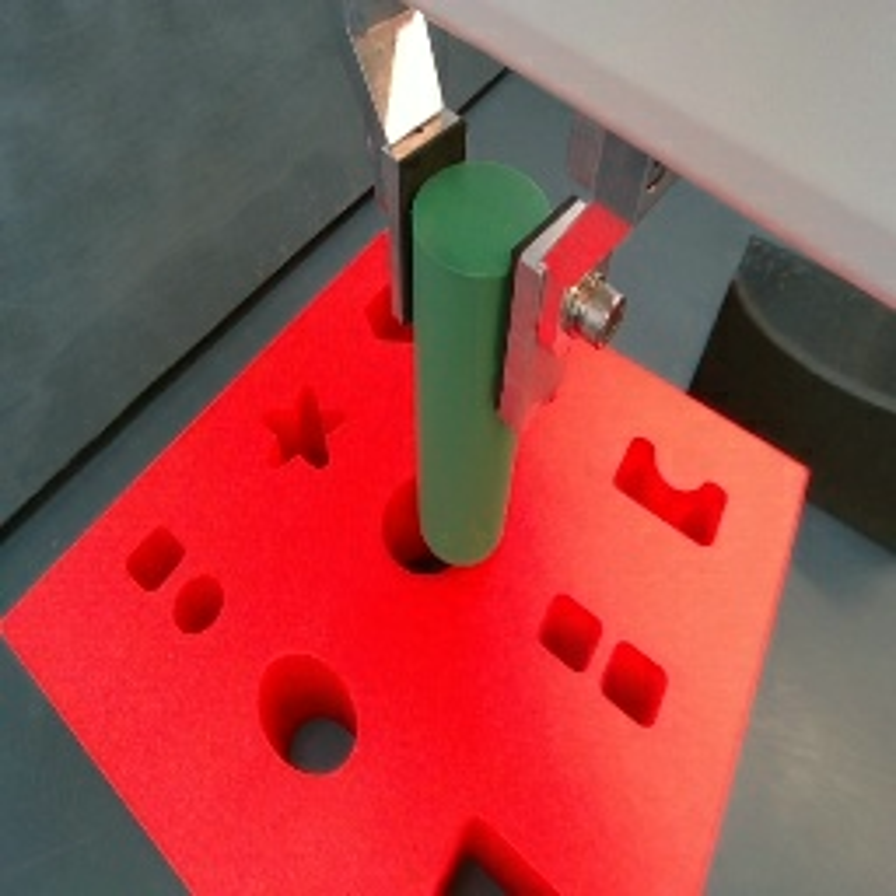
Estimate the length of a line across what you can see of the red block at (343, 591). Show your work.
Real size ≈ 23.4 cm
Endpoints: (131, 487), (731, 782)
Size in the image = √((731 - 131)² + (782 - 487)²) = 669 px
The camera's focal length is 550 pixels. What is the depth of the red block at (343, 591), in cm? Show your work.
Distance from the camera = focal length · real size / size in the image = 550 · 23.4 / 669 = 19.2 cm
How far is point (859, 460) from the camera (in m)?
0.256
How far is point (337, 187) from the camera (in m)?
0.397
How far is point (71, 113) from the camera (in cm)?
28.5
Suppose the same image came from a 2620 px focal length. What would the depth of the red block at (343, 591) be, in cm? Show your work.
Distance from the camera = focal length · real size / size in the image = 2620 · 23.4 / 669 = 91.6 cm
